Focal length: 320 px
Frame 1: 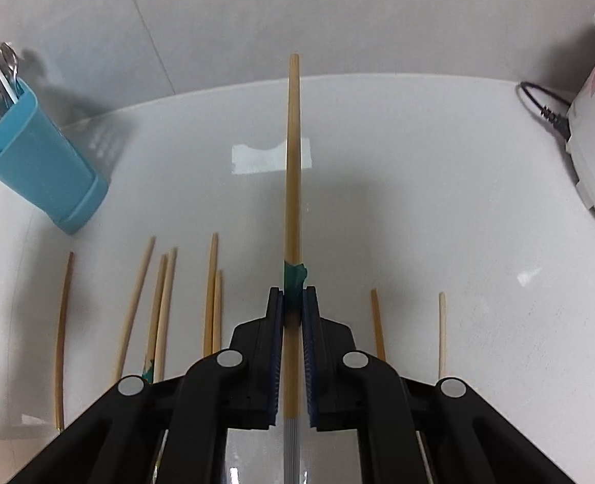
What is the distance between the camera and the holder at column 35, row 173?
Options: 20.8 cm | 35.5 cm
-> 20.8 cm
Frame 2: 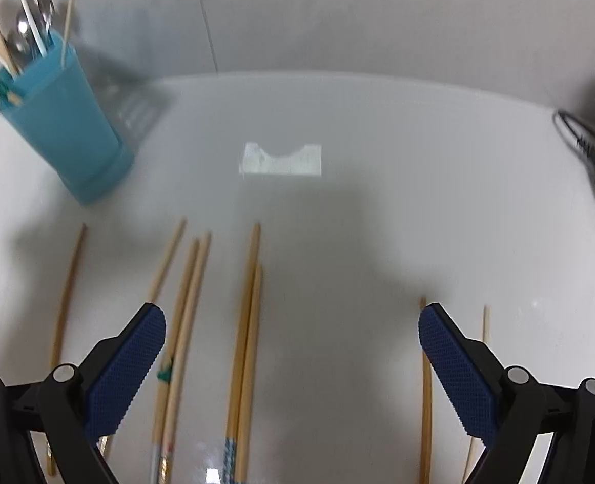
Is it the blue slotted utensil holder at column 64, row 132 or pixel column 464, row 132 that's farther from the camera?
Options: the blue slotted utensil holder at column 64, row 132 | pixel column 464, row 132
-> pixel column 464, row 132
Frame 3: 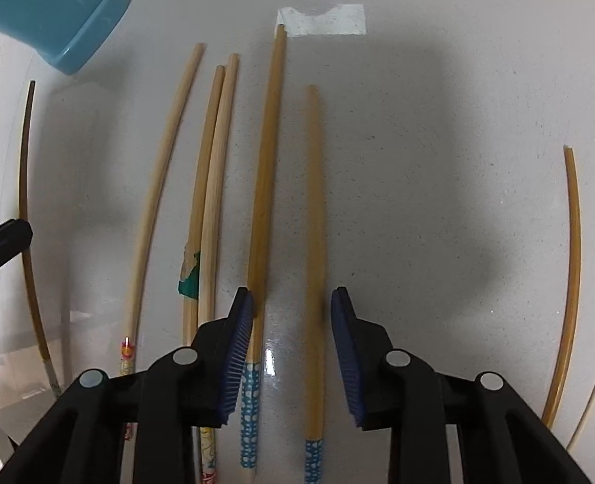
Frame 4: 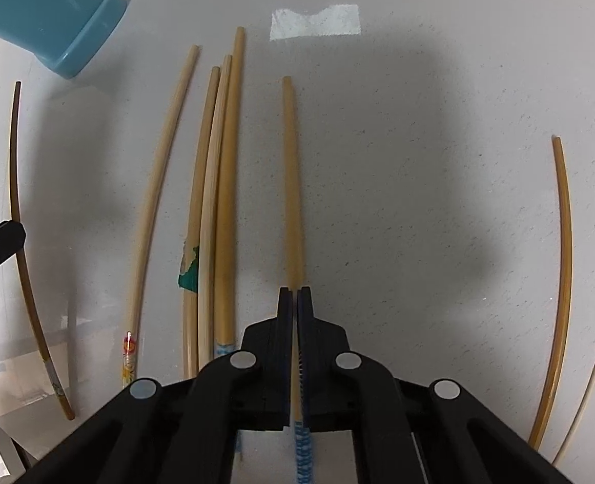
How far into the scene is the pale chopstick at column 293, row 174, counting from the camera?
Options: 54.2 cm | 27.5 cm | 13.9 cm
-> 13.9 cm
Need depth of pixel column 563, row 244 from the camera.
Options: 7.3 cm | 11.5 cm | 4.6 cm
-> 11.5 cm
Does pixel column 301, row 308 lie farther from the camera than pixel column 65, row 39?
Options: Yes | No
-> No
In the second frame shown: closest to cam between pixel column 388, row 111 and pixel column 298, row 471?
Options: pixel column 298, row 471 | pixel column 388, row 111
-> pixel column 298, row 471
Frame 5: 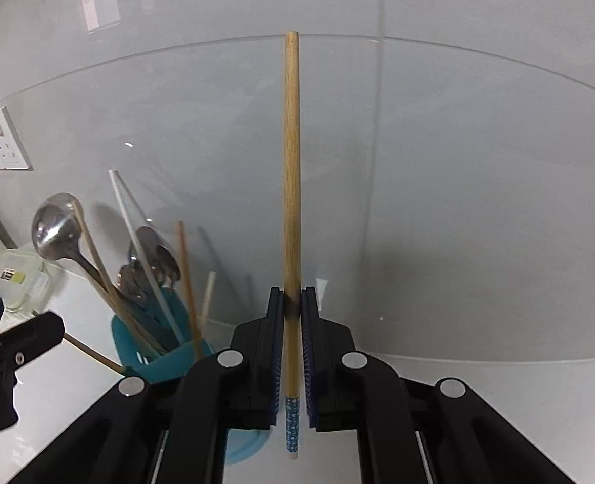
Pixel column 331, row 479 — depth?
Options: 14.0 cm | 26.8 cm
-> 26.8 cm
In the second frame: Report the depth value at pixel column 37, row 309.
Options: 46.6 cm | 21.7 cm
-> 21.7 cm
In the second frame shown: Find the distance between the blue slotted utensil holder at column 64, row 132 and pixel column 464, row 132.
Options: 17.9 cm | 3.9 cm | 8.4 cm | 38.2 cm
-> 38.2 cm
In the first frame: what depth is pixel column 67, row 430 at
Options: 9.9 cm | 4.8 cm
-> 4.8 cm
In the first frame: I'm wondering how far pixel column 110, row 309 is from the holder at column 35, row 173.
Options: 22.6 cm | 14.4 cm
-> 14.4 cm
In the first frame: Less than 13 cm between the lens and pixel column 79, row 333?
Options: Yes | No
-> No
